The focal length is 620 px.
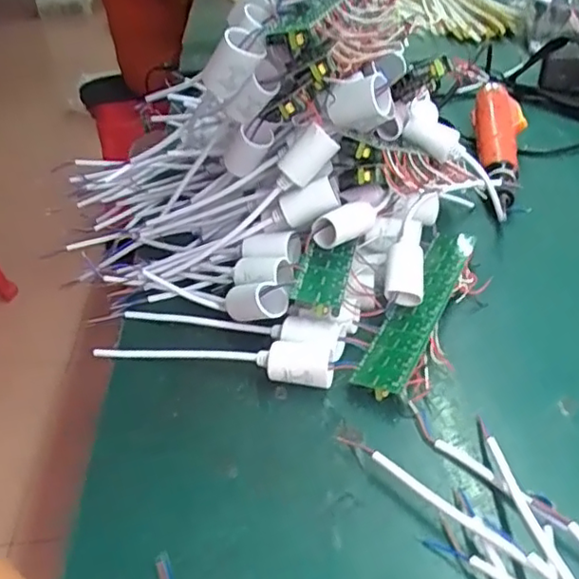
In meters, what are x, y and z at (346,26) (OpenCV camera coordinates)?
(0.042, -0.193, 0.454)

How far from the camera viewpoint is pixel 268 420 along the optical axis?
42.7cm

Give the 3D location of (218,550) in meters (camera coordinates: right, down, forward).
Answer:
(-0.040, 0.147, 0.349)

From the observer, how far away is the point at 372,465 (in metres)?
0.386

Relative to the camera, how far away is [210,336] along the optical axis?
48.8 centimetres

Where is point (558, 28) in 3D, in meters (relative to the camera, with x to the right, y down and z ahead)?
(0.397, -0.386, 0.916)

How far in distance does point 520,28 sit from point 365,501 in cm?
92.6

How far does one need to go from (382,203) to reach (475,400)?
17.9 cm

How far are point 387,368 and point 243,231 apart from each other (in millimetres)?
172

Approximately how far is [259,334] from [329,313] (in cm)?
6.1

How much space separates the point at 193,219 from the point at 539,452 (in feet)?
1.156

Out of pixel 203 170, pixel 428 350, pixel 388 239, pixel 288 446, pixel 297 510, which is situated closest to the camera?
pixel 297 510

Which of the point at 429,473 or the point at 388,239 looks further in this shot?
the point at 388,239

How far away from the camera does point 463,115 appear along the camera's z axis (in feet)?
2.727

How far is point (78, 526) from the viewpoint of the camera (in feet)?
1.208

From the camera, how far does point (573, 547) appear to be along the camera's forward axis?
0.337m

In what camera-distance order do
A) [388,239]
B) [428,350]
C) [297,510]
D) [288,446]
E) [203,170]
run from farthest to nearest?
[203,170] → [388,239] → [428,350] → [288,446] → [297,510]

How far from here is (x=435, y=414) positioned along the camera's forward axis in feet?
1.367

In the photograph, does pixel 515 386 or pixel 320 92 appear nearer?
pixel 515 386

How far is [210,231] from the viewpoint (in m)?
0.582

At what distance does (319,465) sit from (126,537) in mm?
122

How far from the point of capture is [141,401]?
1.456ft
